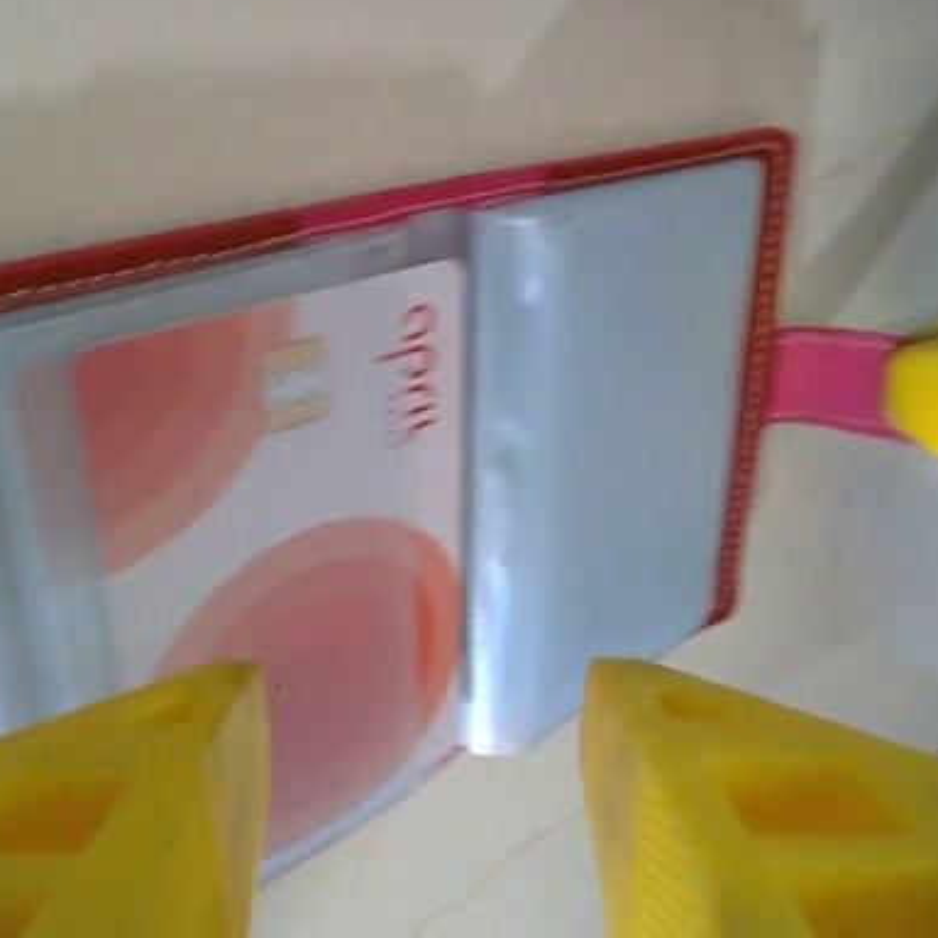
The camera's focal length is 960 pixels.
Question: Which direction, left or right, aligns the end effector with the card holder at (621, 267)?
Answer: Right

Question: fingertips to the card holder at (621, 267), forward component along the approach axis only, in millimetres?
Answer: 72 mm

